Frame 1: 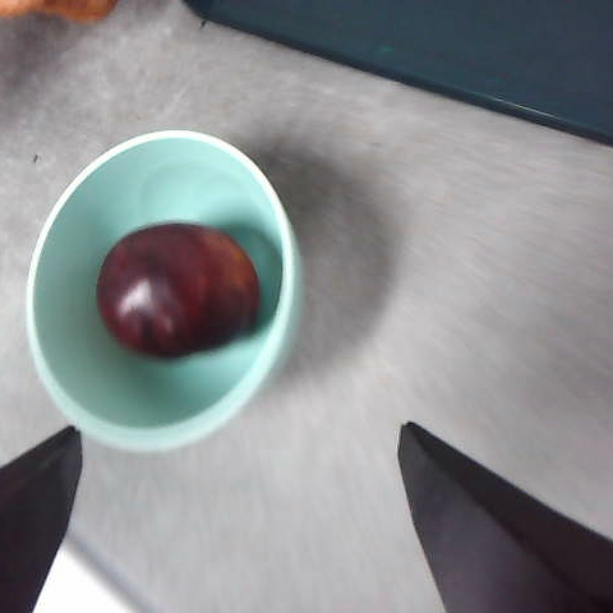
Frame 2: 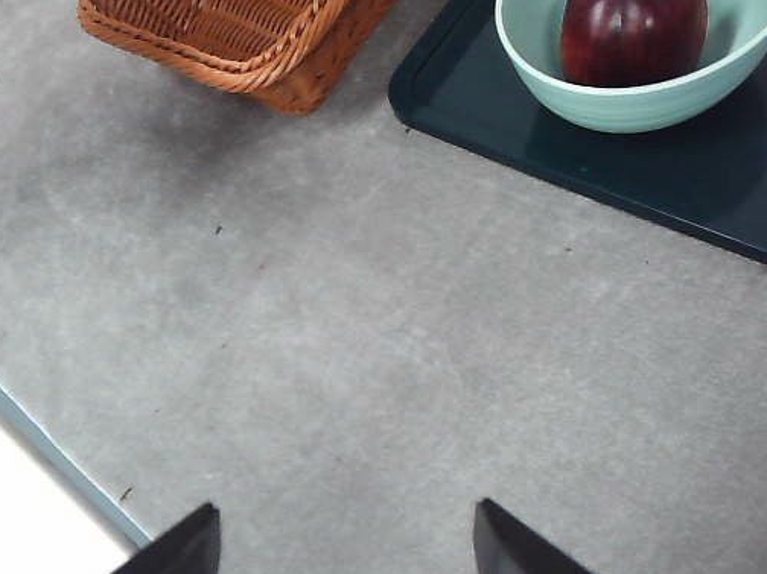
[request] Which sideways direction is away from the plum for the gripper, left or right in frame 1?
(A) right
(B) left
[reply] A
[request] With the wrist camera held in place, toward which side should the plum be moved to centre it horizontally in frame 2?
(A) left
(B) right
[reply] A
